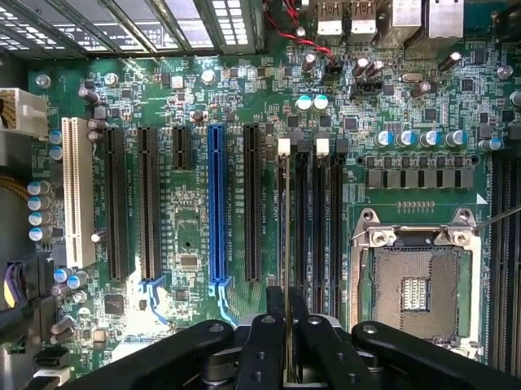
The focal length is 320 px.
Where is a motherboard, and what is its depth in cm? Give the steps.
Pixel: (245, 174)
Opposite edges: (51, 213), (492, 196)
Size in pixels = sqrt((492 - 51)**2 + (213 - 196)**2) = 441 px
Actual size ~ 26.3 cm
Depth = focal length * actual size / size in pixels = 320 * 26.3 / 441 = 19.1 cm
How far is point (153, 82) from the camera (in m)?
0.190
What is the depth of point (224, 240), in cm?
18.7
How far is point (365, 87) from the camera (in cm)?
18.0
